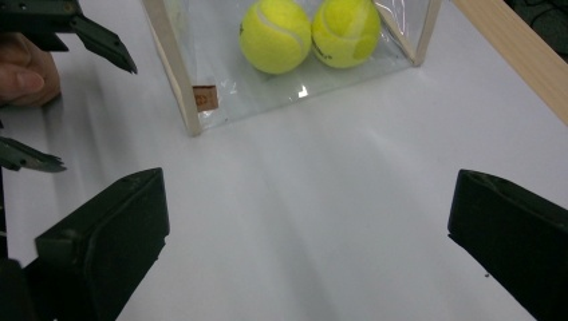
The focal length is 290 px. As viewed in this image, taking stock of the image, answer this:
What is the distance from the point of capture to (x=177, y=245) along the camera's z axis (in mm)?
225

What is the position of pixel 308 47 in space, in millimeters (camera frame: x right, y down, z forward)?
(23, -102, 263)

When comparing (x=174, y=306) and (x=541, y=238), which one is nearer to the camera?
(x=541, y=238)

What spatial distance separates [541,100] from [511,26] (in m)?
0.13

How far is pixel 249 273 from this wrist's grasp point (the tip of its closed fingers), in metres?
0.14

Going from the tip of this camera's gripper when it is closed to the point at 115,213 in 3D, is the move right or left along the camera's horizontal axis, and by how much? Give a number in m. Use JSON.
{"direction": "left", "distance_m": 0.045}

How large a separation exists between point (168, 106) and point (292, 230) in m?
0.16

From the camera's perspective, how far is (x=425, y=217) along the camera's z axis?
0.803 ft

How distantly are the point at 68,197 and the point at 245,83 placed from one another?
0.18 meters

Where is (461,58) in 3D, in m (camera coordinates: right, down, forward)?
(0.197, -0.113, 0.319)

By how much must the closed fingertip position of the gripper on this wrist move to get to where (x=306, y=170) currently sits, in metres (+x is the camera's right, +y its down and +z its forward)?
(0.011, 0.003, 0.143)

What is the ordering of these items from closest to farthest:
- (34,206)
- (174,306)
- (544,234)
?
(544,234) → (174,306) → (34,206)

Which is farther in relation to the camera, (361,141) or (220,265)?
(361,141)

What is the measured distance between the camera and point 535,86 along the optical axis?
0.33 metres

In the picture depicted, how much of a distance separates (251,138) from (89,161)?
14.0 cm

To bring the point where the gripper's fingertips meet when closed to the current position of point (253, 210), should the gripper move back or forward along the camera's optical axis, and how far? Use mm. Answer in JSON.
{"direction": "forward", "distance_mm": 127}

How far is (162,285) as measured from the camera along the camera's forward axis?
213 mm

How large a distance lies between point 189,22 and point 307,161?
0.21 m

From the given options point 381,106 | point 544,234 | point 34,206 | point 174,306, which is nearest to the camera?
point 544,234

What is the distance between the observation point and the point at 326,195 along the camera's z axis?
0.812 feet

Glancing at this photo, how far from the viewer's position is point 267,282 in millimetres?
218

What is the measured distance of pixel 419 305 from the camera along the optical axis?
0.22 m

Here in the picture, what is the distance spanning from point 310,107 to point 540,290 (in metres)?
0.23

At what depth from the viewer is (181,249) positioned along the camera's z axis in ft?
0.73

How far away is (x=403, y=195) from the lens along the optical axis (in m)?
0.25

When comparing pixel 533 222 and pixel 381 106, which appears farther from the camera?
pixel 381 106

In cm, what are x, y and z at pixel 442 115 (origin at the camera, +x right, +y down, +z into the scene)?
(15.7, -4.4, 28.7)
